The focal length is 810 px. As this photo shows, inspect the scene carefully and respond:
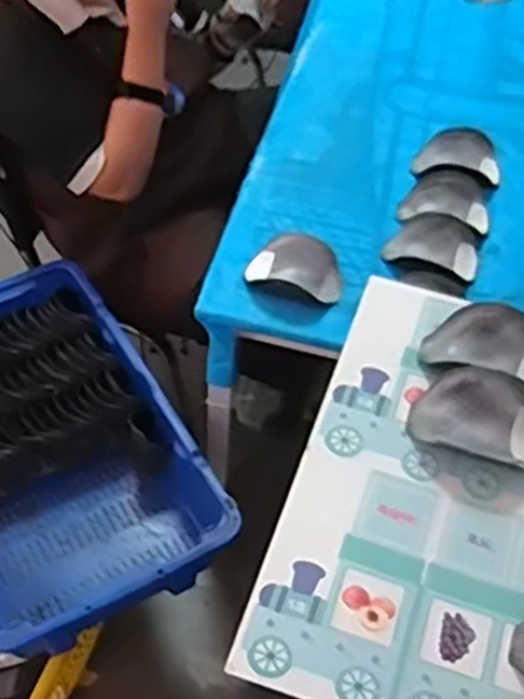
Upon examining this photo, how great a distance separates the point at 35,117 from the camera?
1.490 m

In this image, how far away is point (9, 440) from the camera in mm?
1315

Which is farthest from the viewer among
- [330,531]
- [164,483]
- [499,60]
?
[499,60]

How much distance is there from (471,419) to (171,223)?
80.3 centimetres

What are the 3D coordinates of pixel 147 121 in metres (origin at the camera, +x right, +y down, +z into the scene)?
(-0.193, -0.358, 1.425)

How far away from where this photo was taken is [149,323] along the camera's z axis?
162.6cm

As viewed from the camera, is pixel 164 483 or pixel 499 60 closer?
pixel 164 483

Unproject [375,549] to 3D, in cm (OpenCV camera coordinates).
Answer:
(11.4, 20.2, 79.5)

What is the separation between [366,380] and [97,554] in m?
0.653

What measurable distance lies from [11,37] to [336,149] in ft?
1.872

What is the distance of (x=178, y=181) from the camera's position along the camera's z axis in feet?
5.250

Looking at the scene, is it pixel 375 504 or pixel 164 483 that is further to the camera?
pixel 164 483

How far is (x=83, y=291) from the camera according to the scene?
1.517 metres

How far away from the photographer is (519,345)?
95.2cm

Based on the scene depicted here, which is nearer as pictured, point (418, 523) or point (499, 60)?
point (418, 523)

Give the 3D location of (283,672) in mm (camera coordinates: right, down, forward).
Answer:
(21, 295, 698)

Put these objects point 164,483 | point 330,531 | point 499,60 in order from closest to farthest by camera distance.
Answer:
point 330,531 < point 164,483 < point 499,60

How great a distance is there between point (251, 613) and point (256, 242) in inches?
27.34

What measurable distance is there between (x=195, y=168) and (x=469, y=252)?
565 mm

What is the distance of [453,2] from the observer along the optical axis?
6.045 feet

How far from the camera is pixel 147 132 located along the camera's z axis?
1.425 meters

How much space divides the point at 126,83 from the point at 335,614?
989mm

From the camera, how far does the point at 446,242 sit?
1314 millimetres
